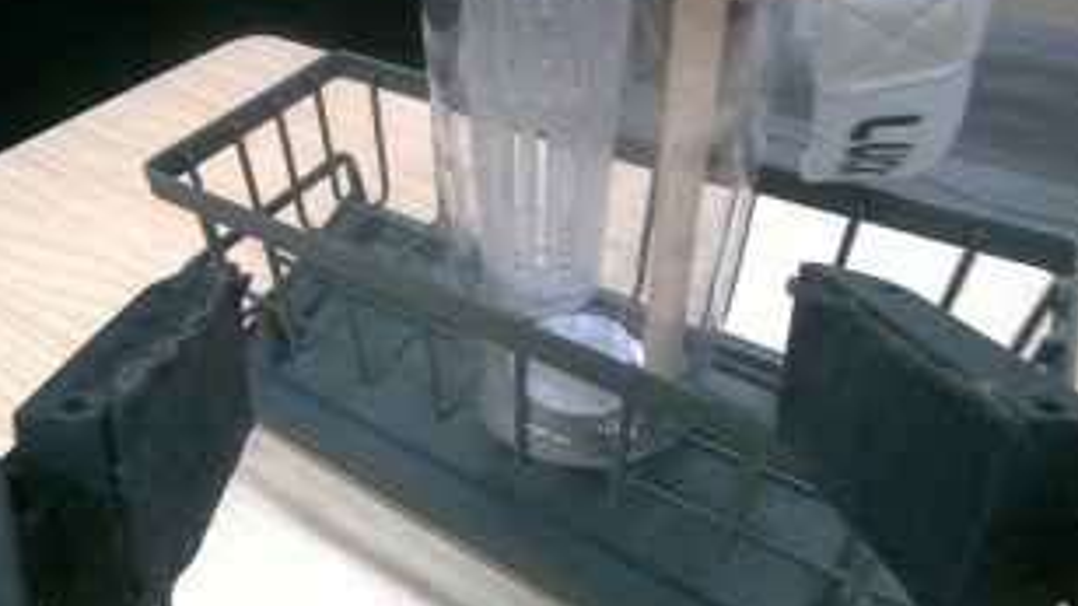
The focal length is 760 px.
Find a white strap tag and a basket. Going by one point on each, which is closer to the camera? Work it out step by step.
White strap tag: at (890, 47), depth ≈ 13.3 cm
Basket: at (404, 362), depth ≈ 26.3 cm
Depths: 13.3 < 26.3
Closer to the camera: white strap tag
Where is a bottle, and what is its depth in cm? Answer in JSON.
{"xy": [596, 166], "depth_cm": 14.4}
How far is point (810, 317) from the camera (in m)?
0.09
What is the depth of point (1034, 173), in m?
1.40
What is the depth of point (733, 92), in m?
0.14
